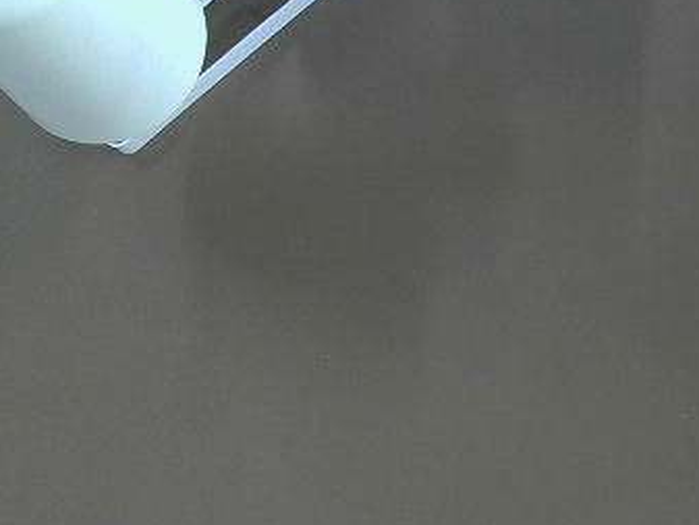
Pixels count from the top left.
Out of the point at 148,54 and the point at 166,274, the one further from the camera is the point at 166,274.
The point at 15,360 has a depth from the camera of 447 millimeters.
The point at 156,256 appears at a camera distance of 443 millimeters.
The distance between the lens and the point at 297,13 is 447 millimeters.
